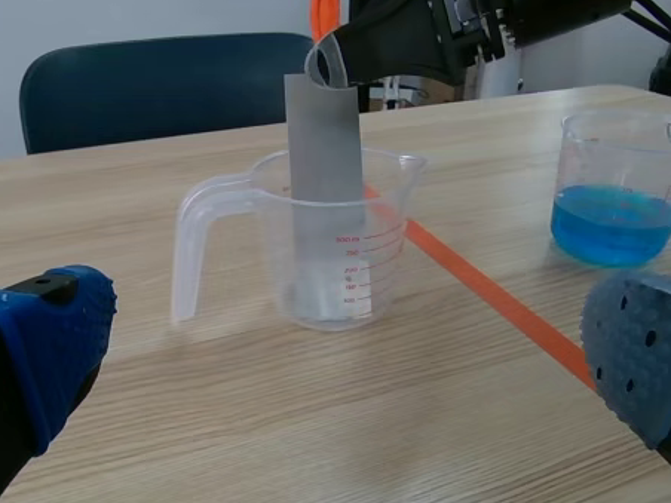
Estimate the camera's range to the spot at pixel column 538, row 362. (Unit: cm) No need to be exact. Somewhere near 32 cm.
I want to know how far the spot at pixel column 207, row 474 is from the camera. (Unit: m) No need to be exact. It's roughly 0.24 m from the lens.
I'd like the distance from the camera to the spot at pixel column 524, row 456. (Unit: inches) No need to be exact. Depth: 10 in.
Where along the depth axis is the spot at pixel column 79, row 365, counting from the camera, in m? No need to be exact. 0.10 m, roughly.
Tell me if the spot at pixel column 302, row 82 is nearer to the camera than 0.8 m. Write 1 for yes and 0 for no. 1
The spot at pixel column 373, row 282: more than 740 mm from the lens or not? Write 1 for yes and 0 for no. 0
